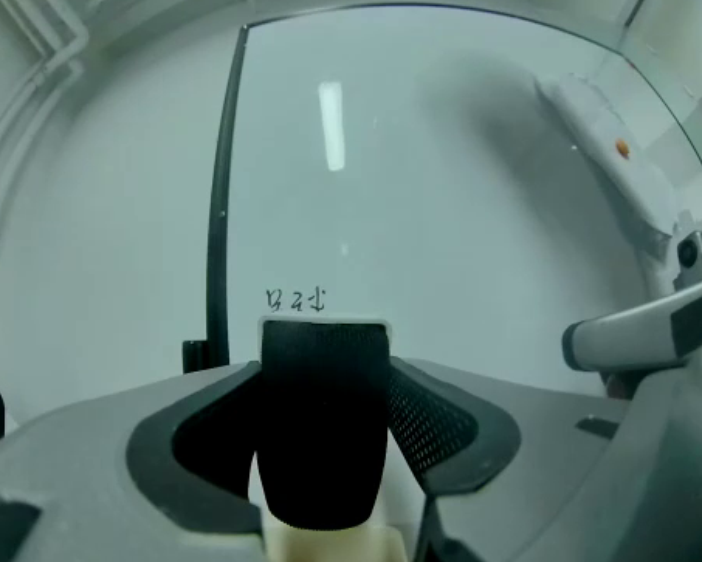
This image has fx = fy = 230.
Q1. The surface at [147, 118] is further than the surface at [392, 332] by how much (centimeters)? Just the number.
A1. 47

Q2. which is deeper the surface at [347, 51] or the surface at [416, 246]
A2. surface at [347, 51]

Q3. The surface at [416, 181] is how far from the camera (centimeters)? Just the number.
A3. 20

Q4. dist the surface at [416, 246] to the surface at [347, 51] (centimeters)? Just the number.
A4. 30

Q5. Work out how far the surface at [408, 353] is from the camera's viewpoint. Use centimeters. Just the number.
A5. 17

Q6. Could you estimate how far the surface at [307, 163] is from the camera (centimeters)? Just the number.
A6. 20

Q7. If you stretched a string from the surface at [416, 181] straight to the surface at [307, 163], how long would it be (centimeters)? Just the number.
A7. 10

